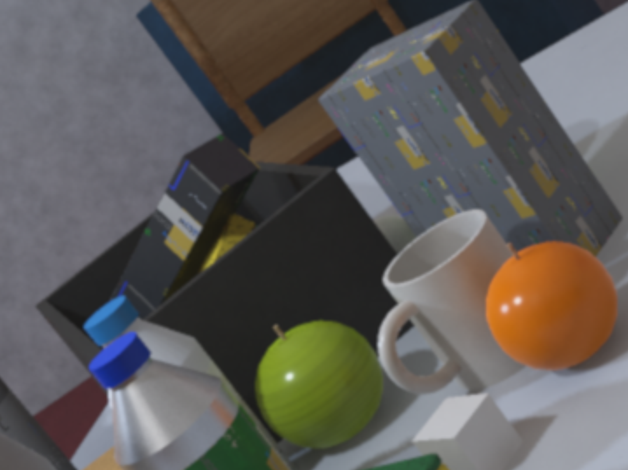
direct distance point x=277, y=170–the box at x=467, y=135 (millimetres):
236
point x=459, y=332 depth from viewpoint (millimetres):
785
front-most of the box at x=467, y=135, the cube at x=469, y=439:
cube
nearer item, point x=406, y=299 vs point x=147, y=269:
point x=406, y=299
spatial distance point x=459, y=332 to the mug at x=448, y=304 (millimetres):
18
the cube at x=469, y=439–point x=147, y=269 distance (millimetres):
381
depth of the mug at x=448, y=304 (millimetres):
779
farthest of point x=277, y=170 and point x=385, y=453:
point x=277, y=170
